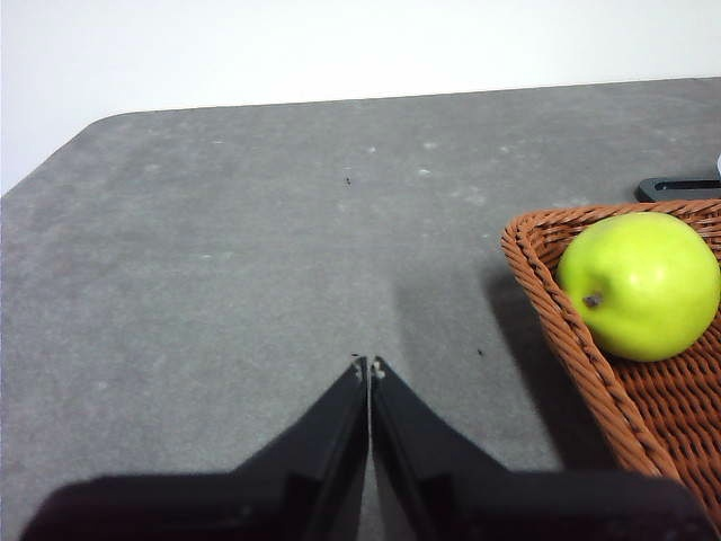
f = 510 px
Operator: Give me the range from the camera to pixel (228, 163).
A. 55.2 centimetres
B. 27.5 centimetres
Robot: A
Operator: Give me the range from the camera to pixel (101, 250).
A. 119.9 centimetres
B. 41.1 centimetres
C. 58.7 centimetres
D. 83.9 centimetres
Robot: B
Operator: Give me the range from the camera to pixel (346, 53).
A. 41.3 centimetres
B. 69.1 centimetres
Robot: B
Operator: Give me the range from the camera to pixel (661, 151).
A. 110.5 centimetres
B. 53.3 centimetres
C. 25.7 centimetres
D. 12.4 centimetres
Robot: B
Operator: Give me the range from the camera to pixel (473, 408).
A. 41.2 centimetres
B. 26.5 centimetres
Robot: B
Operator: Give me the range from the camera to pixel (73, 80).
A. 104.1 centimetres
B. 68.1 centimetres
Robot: B
